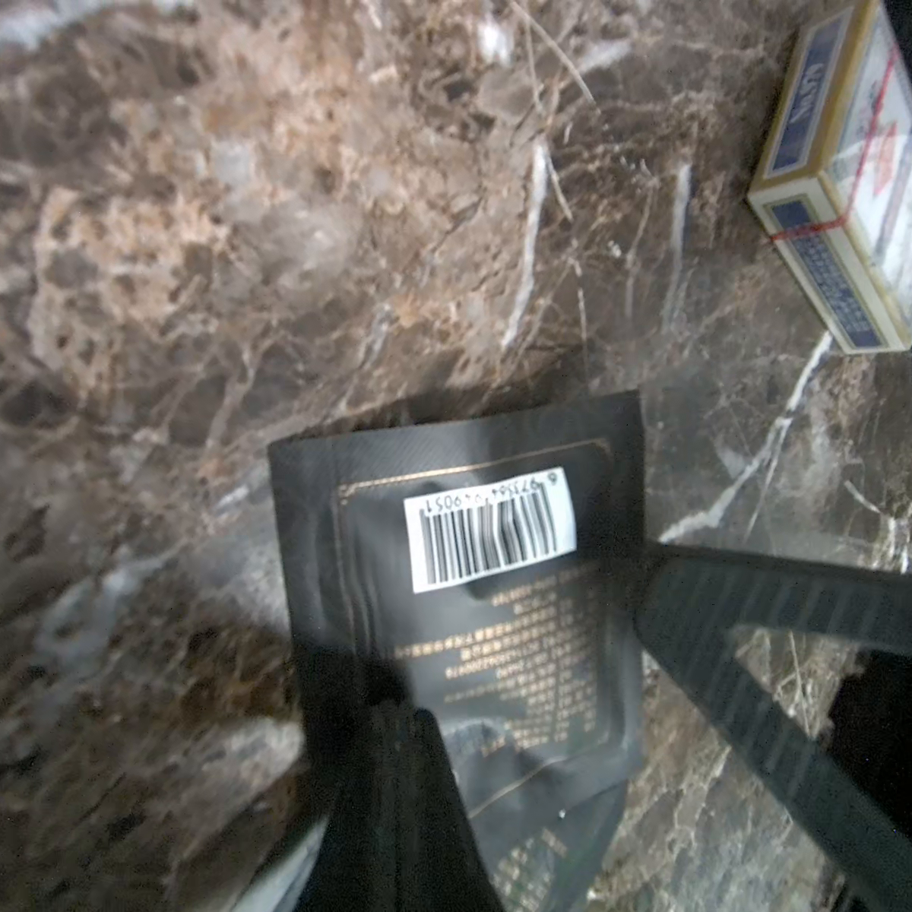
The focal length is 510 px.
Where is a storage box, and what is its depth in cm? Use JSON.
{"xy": [847, 194], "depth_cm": 14.3}
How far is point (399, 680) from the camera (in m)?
0.095
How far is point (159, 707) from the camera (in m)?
0.078
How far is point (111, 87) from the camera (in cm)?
7.0
